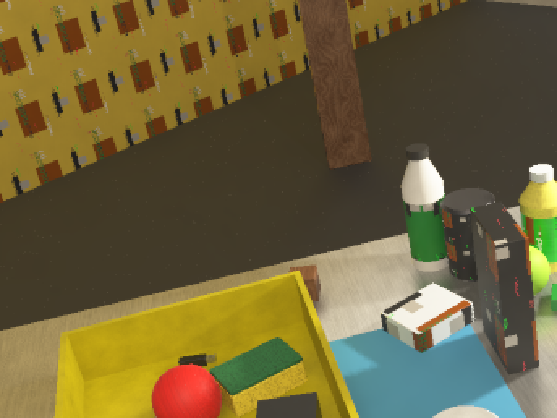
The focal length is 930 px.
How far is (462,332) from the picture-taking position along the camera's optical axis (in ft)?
3.729

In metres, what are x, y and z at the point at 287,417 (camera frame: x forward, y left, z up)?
(0.960, -0.010, -0.213)

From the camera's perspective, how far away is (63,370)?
1111mm

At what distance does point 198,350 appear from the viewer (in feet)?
4.009

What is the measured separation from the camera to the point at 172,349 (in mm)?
1215

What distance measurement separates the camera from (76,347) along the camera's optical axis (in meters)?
1.191

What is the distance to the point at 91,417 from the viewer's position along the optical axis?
1.142 m

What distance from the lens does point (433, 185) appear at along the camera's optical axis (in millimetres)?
1233

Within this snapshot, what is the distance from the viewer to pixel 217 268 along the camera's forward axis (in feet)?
9.204

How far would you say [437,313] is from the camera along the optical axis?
1136mm
